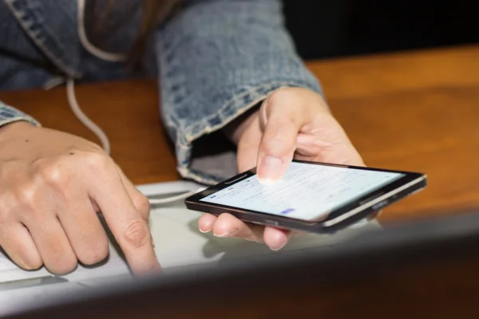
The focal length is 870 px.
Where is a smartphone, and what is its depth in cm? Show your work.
Location: (310, 196)
Edges: (185, 203), (425, 187)
Span in pixels = √((425 - 185)² + (203 - 187)²) = 241 px
Real span ≈ 12.3 cm
Distance from the camera = focal length × real span / span in pixels = 870 × 12.3 / 241 = 44.4 cm
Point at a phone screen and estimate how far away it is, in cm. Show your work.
Location: (302, 191)
Edges: (200, 200), (403, 175)
Span in pixels = √((403 - 200)² + (200 - 175)²) = 205 px
Real span ≈ 10.7 cm
Distance from the camera = focal length × real span / span in pixels = 870 × 10.7 / 205 = 45.4 cm
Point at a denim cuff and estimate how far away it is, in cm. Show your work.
Location: (213, 124)
Edges: (181, 174), (293, 81)
Span in pixels = √((293 - 181)² + (174 - 81)²) = 146 px
Real span ≈ 9.6 cm
Distance from the camera = focal length × real span / span in pixels = 870 × 9.6 / 146 = 57.2 cm
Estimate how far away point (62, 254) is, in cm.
45.4
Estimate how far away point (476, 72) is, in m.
0.758
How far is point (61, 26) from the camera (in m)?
0.688
